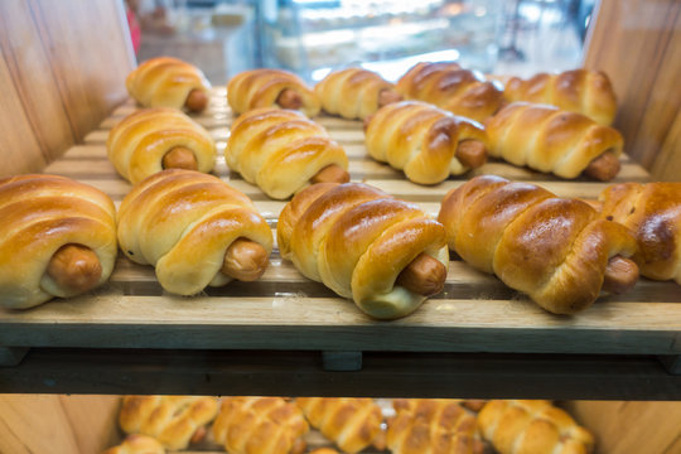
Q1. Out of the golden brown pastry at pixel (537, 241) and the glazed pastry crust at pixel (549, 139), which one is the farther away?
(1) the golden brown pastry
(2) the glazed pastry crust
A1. 2

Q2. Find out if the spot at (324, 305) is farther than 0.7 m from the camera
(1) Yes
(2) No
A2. 2

